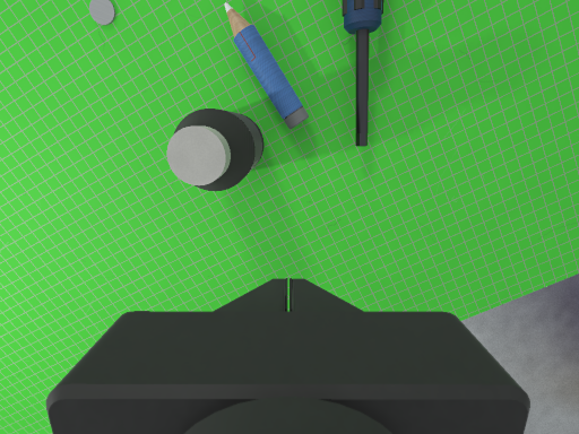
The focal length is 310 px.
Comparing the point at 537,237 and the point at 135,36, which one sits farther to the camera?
the point at 537,237

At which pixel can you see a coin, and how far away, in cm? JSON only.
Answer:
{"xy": [102, 11], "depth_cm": 23.2}

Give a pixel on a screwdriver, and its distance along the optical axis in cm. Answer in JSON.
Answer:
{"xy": [361, 25], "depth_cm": 21.2}

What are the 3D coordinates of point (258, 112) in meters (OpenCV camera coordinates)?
(-0.025, -0.085, 0.252)

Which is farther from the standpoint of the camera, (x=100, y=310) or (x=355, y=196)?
(x=100, y=310)

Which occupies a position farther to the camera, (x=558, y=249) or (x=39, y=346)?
(x=39, y=346)

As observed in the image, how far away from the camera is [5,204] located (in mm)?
277

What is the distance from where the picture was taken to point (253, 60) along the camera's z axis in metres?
0.225

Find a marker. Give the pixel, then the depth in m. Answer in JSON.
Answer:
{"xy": [266, 69], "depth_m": 0.226}

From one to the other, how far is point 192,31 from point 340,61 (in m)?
0.115

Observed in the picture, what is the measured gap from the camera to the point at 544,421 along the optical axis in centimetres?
152.3

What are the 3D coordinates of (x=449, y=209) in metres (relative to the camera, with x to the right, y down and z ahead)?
(0.141, -0.006, 0.273)

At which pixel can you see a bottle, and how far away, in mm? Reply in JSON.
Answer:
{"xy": [214, 152], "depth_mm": 158}

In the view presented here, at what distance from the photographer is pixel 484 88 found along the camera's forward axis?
9.65 inches

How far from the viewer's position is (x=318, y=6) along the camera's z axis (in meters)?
0.231

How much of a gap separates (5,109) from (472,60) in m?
0.375

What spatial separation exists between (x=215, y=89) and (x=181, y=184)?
8.4 cm

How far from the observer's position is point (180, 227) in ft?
0.924

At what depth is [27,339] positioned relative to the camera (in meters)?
0.318

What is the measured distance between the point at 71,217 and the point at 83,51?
0.139 m

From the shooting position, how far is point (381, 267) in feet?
0.952
